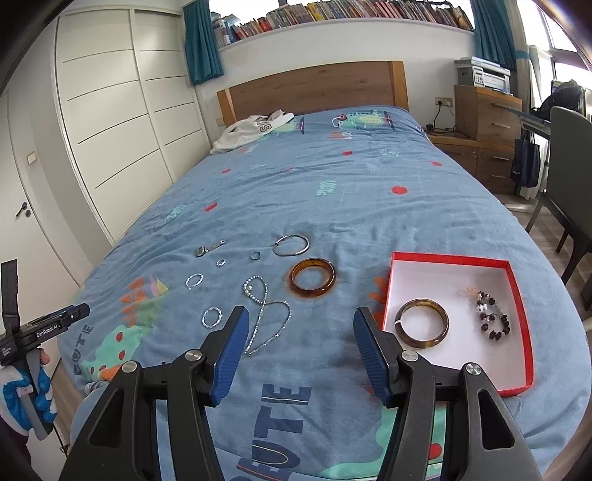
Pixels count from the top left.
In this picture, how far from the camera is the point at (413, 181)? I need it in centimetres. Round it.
That's 58 cm.
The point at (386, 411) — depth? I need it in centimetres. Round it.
Close to 19 cm.
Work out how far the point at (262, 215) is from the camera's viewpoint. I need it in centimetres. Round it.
The depth is 55 cm.
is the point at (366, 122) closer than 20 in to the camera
No
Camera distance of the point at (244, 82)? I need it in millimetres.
I'd estimate 1495 mm.
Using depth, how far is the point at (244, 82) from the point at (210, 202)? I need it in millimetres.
1517 mm
